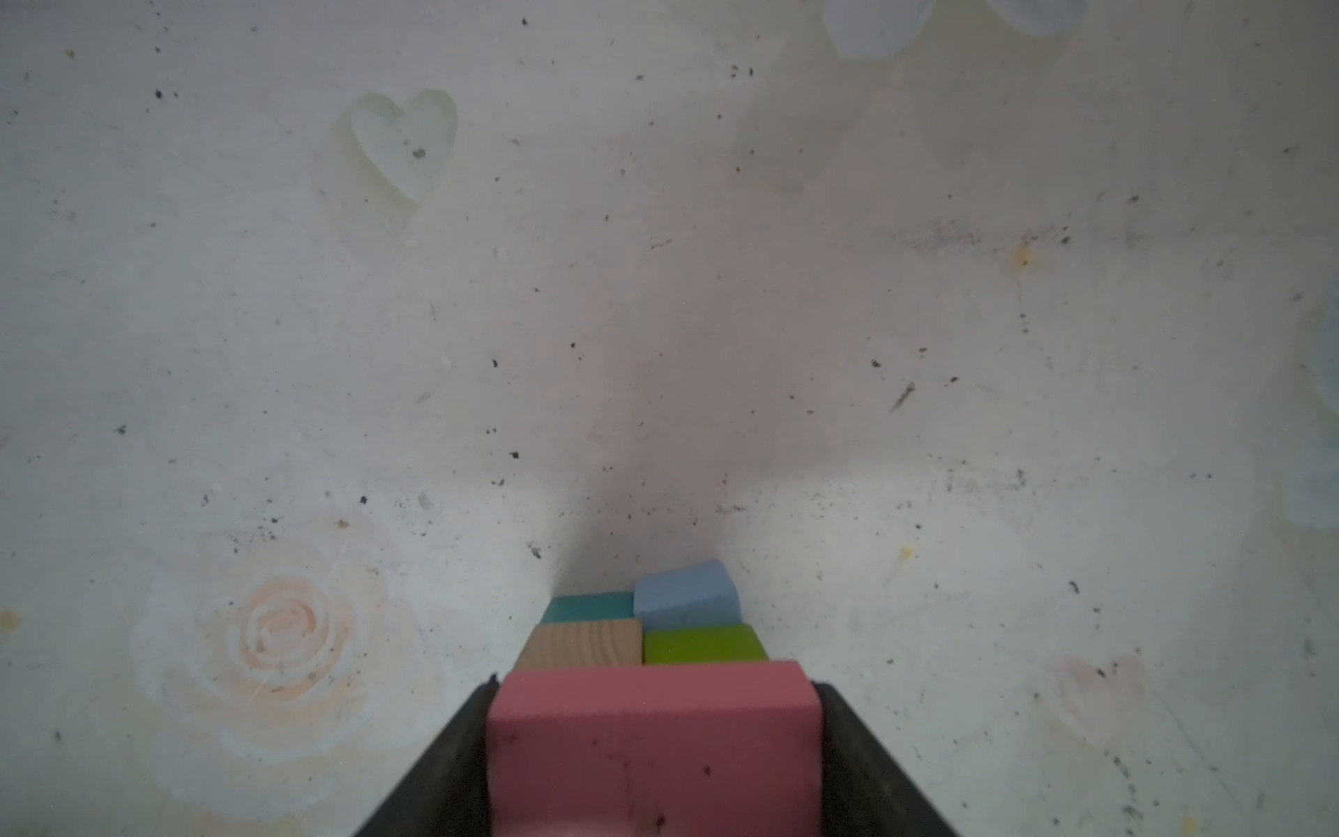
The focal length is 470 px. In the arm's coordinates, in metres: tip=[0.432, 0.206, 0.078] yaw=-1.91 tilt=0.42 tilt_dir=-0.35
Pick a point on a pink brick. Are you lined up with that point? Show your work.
Pink brick: pixel (653, 740)
Where the gripper would land: (651, 710)
Offset right in the picture ~ 0.000 m
Offset up in the picture ~ 0.000 m
Picture right, in the arm's axes = (cos(yaw), sin(yaw)) = (cos(-1.91), sin(-1.91)) = (-0.333, -0.943)
Picture up, in the arm's axes = (-sin(yaw), cos(yaw)) = (0.943, -0.333)
Move = offset right * picture right + offset up * picture up = 0.000 * (-0.333, -0.943) + 0.000 * (0.943, -0.333) = (0.000, 0.000) m
New position = tip + move = (0.432, 0.206) + (0.000, 0.000) = (0.432, 0.206) m
Length of the move = sqrt(0.000**2 + 0.000**2) = 0.000 m
Lined up (within 0.02 m)? 0.000 < 0.02, so yes
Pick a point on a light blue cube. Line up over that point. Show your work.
Light blue cube: pixel (684, 593)
Where the gripper would land: (651, 710)
Offset right in the picture ~ 0.009 m
Offset up in the picture ~ 0.006 m
Picture right, in the arm's axes = (cos(yaw), sin(yaw)) = (cos(-1.91), sin(-1.91)) = (-0.333, -0.943)
Picture up, in the arm's axes = (-sin(yaw), cos(yaw)) = (0.943, -0.333)
Move = offset right * picture right + offset up * picture up = 0.009 * (-0.333, -0.943) + 0.006 * (0.943, -0.333) = (0.003, -0.010) m
New position = tip + move = (0.432, 0.206) + (0.003, -0.010) = (0.435, 0.196) m
Length of the move = sqrt(0.003**2 + (-0.010)**2) = 0.010 m
Lined up to begin with (within 0.02 m)? 0.010 < 0.02, so yes
